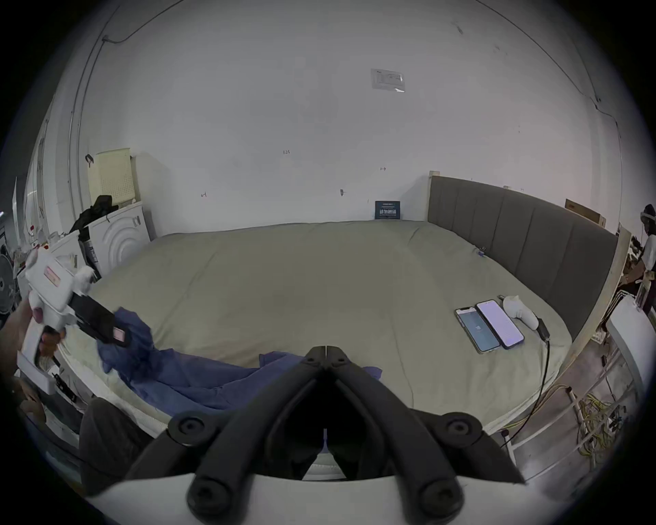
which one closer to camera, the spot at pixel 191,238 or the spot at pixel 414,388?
The spot at pixel 414,388
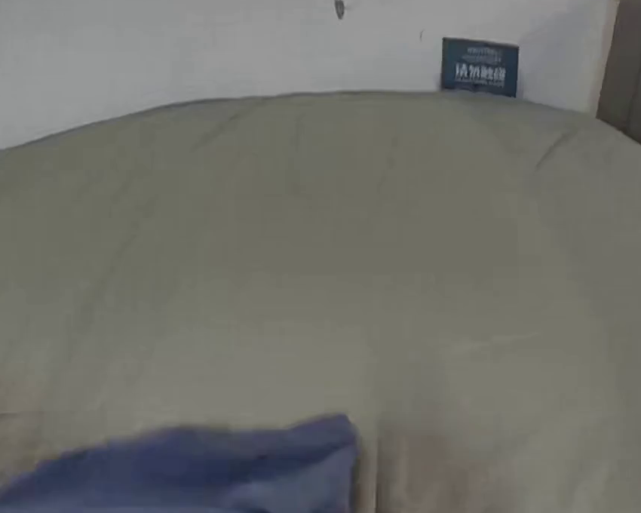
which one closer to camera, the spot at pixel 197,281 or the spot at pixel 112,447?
The spot at pixel 112,447
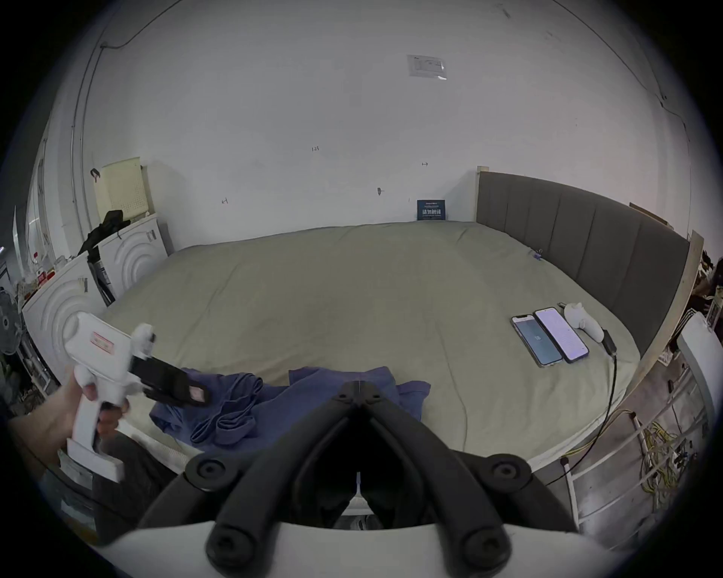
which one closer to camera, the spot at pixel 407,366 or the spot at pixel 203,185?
The spot at pixel 407,366
